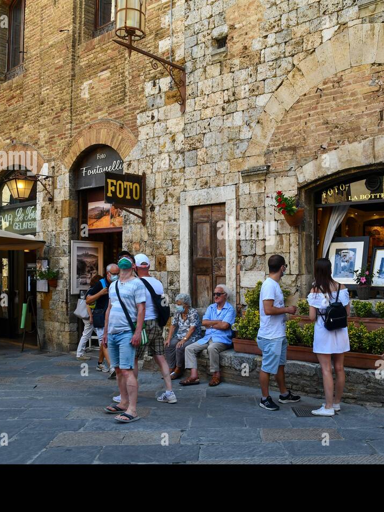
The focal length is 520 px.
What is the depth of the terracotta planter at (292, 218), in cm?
754.7
